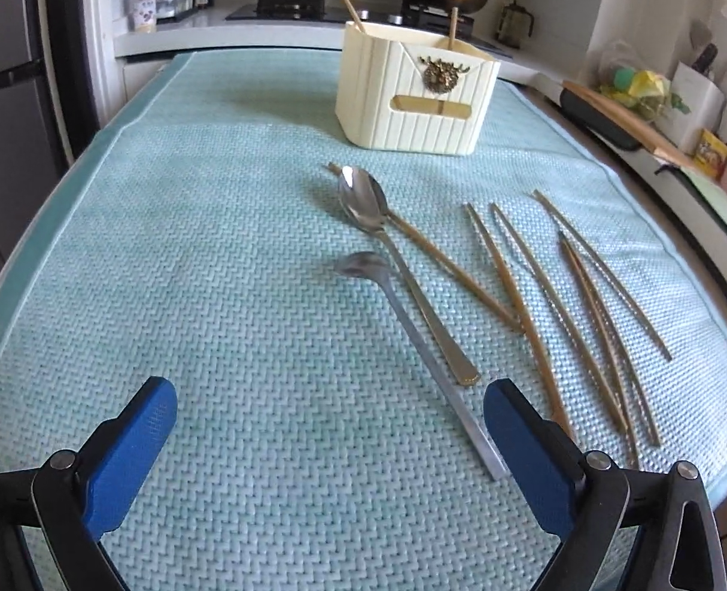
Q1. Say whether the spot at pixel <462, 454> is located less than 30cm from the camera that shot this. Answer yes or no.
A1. yes

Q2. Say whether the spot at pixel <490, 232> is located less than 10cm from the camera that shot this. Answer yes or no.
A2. no

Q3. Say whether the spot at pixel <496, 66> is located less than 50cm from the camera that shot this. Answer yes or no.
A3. yes

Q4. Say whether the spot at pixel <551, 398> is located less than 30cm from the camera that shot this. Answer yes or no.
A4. yes

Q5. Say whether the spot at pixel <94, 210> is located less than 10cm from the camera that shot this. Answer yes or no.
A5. no

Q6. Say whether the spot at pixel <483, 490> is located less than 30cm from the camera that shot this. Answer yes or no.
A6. yes

